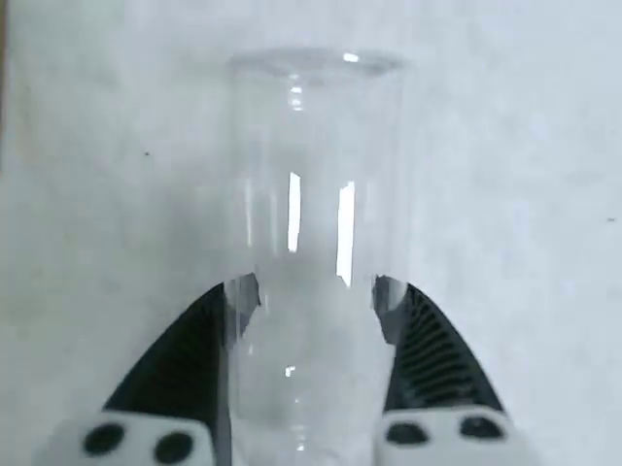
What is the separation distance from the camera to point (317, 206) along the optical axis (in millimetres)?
139

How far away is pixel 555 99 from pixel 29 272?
17.8cm

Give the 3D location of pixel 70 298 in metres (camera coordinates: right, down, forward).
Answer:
(-0.073, 0.022, 0.138)

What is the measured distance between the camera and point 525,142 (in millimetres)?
148

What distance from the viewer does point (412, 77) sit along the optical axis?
0.472 feet

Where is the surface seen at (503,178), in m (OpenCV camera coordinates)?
(0.066, -0.016, 0.148)

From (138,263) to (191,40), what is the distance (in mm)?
72

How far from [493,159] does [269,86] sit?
3.04 inches

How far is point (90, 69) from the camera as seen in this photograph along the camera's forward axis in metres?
0.14

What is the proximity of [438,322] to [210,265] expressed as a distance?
72 mm

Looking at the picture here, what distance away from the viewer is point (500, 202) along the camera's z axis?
148mm

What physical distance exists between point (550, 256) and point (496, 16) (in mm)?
82

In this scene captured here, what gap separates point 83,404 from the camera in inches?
5.53

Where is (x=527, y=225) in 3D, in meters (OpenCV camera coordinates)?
(0.075, 0.000, 0.149)

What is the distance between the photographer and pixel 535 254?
15.0 centimetres

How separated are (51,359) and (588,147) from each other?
0.19m

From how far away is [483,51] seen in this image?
145mm

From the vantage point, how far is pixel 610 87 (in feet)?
0.49
